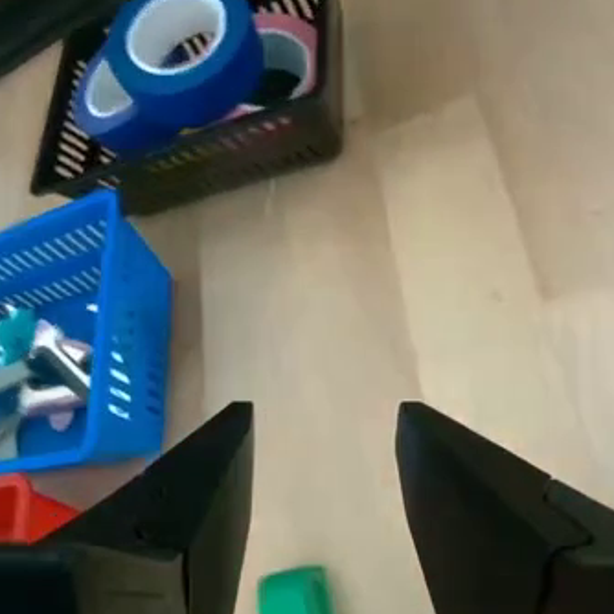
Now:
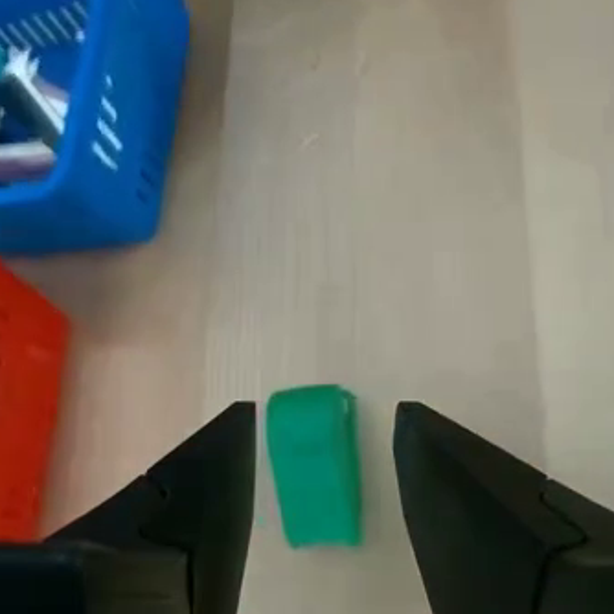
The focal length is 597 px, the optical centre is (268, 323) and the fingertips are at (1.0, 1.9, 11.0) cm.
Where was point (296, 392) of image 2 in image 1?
[277, 576]
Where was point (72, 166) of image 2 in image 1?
[98, 432]
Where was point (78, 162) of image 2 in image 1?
[102, 429]
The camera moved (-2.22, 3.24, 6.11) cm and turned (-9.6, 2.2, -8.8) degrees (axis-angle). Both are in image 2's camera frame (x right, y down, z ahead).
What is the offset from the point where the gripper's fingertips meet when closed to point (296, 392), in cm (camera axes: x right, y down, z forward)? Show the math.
In image 1: (277, 576)
Lens distortion: small
With the camera's turn undone = (277, 576) rotated by (9.6, -2.2, 8.8) degrees = (225, 462)
Parallax in x = 225 - 296 = -71 px
Pixels from centre = 225 - 268 = -43 px
Depth = (focal length * move right - pixels from centre * move ahead) / parallax = (597 * (-2.22) - (-43) * 6.11) / (-71) = (-1325.34 - (-262.73)) / (-71) = -1062.61 / (-71) = 15.0 cm
Right of the camera = (x - centre x) * depth / focal length = (296 - 268) * 15.0 / 597 = 0.7 cm
Down from the camera = (y - centre y) * depth / focal length = (392 - 323) * 15.0 / 597 = 1.7 cm
Offset = (right, down, depth) - fingertips = (0.7, 1.7, 15.0) - (1.0, 1.9, 11.0) = (-0.3, -0.2, 4.0) cm
Between the fingers? no
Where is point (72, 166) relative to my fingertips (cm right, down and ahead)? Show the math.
In image 1: (98, 432)
Lens distortion: small
With the camera's turn undone = (98, 432) rotated by (9.6, -2.2, 8.8) degrees = (68, 303)
Parallax in y = 303 - 166 = 137 px
Pixels from centre = 303 - 323 = -20 px
Depth = (focal length * move down - pixels from centre * move ahead) / parallax = (597 * 3.24 - (-20) * 6.11) / 137 = (1934.28 - (-122.2)) / 137 = 2056.48 / 137 = 15.0 cm
Right of the camera = (x - centre x) * depth / focal length = (72 - 268) * 15.0 / 597 = -4.9 cm
Down from the camera = (y - centre y) * depth / focal length = (166 - 323) * 15.0 / 597 = -3.9 cm
Offset = (right, down, depth) - fingertips = (-4.9, -3.9, 15.0) - (1.0, 1.9, 11.0) = (-5.9, -5.8, 4.0) cm
Between the fingers? no
